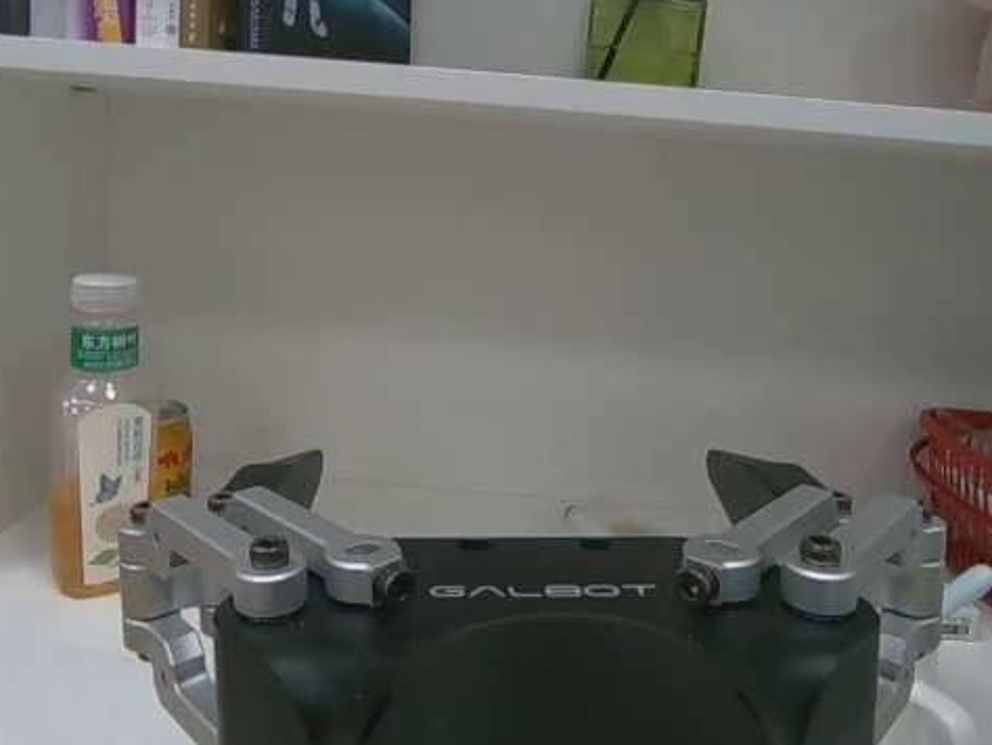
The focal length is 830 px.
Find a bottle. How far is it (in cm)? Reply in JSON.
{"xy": [101, 417], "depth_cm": 50.5}
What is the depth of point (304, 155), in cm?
69.9
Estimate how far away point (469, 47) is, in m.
0.68
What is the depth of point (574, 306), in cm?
71.0
